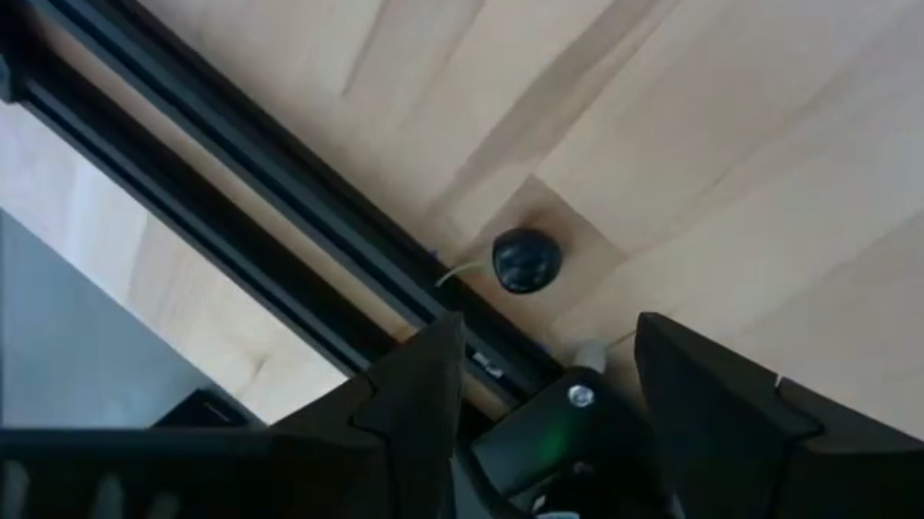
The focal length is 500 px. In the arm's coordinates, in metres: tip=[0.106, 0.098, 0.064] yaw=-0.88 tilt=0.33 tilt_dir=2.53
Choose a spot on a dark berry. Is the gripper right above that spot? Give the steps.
Dark berry: pixel (525, 259)
Where the gripper would land: (583, 234)
Error right in the picture ≈ -0.016 m
Error up in the picture ≈ -0.005 m
Picture right, in the arm's axes = (cos(yaw), sin(yaw)) = (cos(-0.88), sin(-0.88)) = (0.637, -0.771)
Picture up, in the arm's axes = (-sin(yaw), cos(yaw)) = (0.771, 0.637)
Move = error right × picture right + error up × picture up = -0.016 × (0.637, -0.771) + (-0.005) × (0.771, 0.637) = (-0.014, 0.009) m
Target = tip + move = (0.106, 0.098) + (-0.014, 0.009) = (0.092, 0.107) m
Distance to move = √((-0.014)² + 0.009²) = 0.017 m
Lined up (within 0.02 m)? 0.017 < 0.02, so yes
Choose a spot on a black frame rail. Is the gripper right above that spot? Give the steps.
Black frame rail: pixel (230, 230)
Where the gripper would land: (583, 234)
Error right in the picture ≈ -0.133 m
Error up in the picture ≈ -0.010 m
Picture right, in the arm's axes = (cos(yaw), sin(yaw)) = (cos(-0.88), sin(-0.88)) = (0.637, -0.771)
Picture up, in the arm's axes = (-sin(yaw), cos(yaw)) = (0.771, 0.637)
Move = error right × picture right + error up × picture up = -0.133 × (0.637, -0.771) + (-0.010) × (0.771, 0.637) = (-0.092, 0.096) m
Target = tip + move = (0.106, 0.098) + (-0.092, 0.096) = (0.014, 0.194) m
Distance to move = √((-0.092)² + 0.096²) = 0.133 m
Lined up (within 0.02 m)? 0.133 ≥ 0.02, so no
